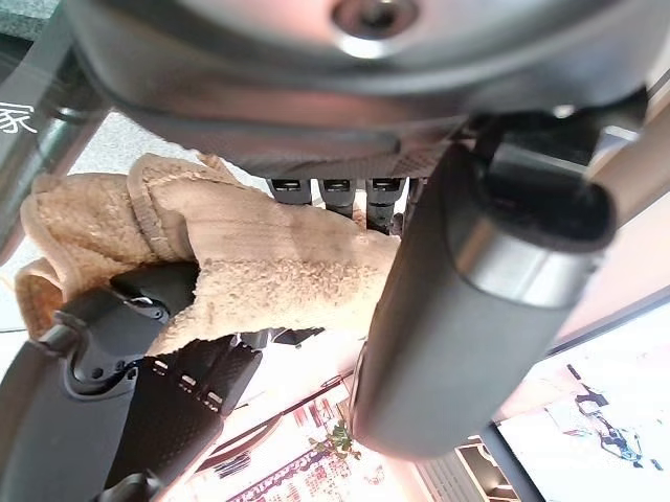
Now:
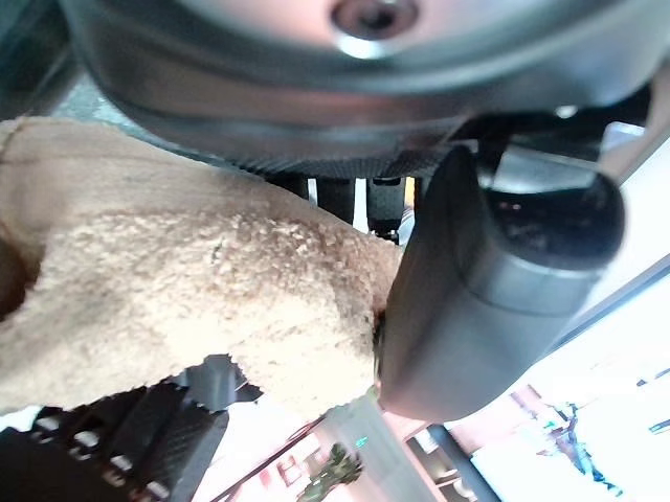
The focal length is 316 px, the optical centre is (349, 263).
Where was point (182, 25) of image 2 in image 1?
on the gripper
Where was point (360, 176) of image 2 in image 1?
on the gripper
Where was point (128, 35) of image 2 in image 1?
on the gripper
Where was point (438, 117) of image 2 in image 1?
on the gripper
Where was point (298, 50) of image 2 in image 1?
on the gripper
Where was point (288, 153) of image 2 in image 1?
on the gripper
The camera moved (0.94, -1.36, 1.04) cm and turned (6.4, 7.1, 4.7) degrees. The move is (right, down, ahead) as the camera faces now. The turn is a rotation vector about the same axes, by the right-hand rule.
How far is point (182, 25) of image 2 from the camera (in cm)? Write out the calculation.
In image 1: it moves with the camera, so can't triangulate
Estimated depth ≈ 4.4 cm
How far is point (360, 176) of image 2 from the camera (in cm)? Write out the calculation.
In image 1: it moves with the camera, so can't triangulate
Estimated depth ≈ 7.8 cm
